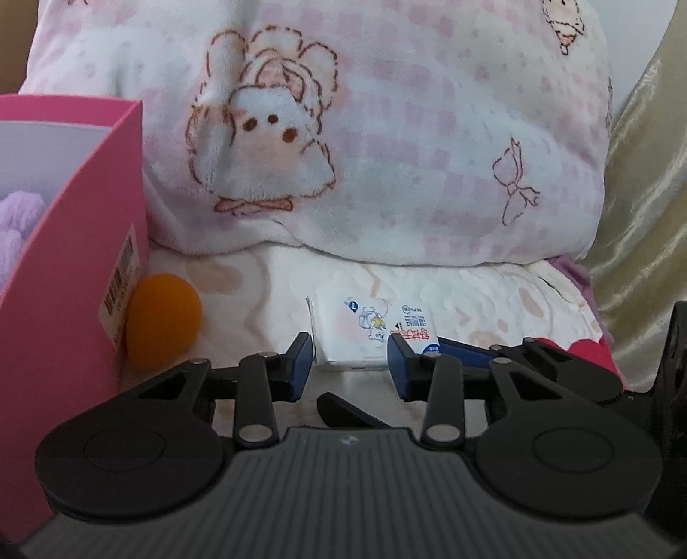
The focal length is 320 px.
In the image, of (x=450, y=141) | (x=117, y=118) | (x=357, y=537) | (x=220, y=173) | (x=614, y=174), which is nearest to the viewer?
(x=357, y=537)

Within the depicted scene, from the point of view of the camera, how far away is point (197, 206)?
176 millimetres

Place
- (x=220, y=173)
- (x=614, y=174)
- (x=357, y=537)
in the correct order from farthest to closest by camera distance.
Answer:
(x=614, y=174)
(x=220, y=173)
(x=357, y=537)

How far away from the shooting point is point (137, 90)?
5.09 inches

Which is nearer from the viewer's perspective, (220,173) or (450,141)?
(220,173)

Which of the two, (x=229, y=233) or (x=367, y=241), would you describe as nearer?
(x=229, y=233)

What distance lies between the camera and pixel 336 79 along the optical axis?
0.18 metres

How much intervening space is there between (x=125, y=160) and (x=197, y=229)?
0.284 ft

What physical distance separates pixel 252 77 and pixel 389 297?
0.17 metres

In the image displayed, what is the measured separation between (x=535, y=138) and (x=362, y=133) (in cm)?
17.7

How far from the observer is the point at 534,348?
0.17 metres

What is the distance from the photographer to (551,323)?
282 mm

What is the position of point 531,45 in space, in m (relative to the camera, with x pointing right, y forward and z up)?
(0.174, 0.210, 0.206)

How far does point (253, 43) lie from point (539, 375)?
214 mm

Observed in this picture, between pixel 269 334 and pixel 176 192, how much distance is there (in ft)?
0.32

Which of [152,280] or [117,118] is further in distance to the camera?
[152,280]

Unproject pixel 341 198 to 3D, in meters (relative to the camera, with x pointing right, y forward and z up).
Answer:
(-0.003, 0.208, 0.044)

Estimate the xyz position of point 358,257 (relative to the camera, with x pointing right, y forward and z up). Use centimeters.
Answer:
(0.9, 23.2, 0.5)

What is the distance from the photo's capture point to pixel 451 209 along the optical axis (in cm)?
24.0

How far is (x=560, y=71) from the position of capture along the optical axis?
0.747 feet

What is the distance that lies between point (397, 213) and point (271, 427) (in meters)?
0.19

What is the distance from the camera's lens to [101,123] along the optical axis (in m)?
0.10

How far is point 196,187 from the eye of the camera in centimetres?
16.9
